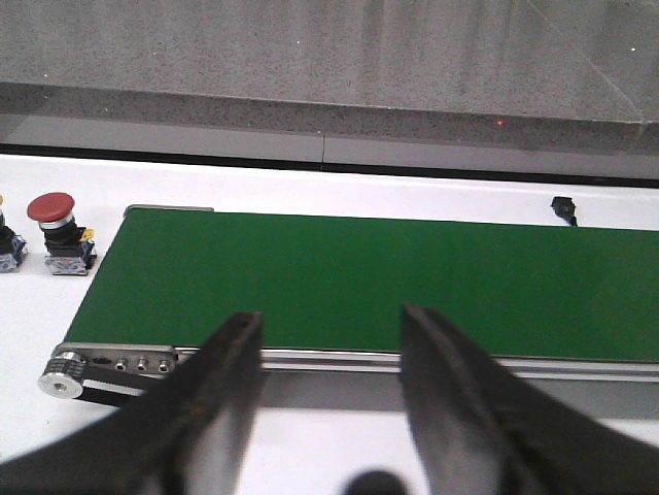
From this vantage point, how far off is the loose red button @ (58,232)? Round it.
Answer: approx. 45 centimeters
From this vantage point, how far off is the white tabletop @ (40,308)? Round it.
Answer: approx. 45 centimeters
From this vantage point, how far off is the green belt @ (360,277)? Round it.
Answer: approx. 41 centimeters
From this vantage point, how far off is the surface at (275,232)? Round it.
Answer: approx. 45 centimeters
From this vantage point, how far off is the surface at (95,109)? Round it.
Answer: approx. 60 centimeters
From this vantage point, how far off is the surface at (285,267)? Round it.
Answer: approx. 41 centimeters
